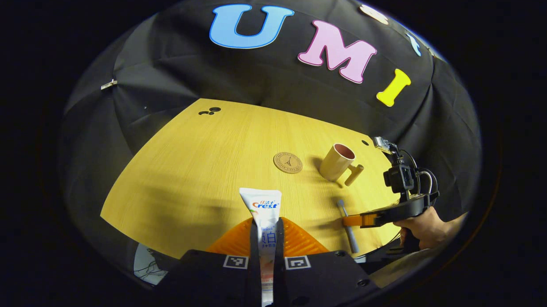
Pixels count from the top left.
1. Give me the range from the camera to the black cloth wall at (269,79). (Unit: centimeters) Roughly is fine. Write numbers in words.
Fifty-six centimetres
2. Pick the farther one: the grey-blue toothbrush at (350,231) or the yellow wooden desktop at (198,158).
The yellow wooden desktop
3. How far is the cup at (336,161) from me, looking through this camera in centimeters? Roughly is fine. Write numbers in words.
Thirty-six centimetres
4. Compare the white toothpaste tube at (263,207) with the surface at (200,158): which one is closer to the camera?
The white toothpaste tube at (263,207)
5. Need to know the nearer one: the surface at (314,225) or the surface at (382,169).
The surface at (314,225)
